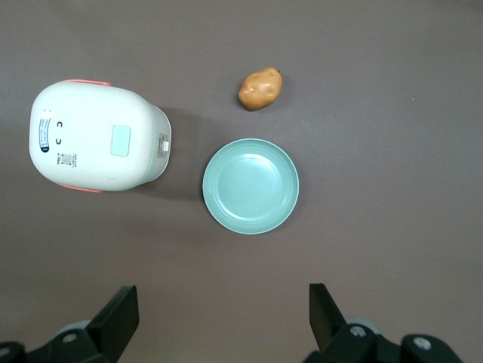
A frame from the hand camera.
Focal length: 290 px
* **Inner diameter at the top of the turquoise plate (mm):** 185
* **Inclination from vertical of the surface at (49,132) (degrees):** 89
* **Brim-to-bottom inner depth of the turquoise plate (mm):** 15
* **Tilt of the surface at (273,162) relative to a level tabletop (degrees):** 16
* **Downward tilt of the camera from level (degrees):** 85
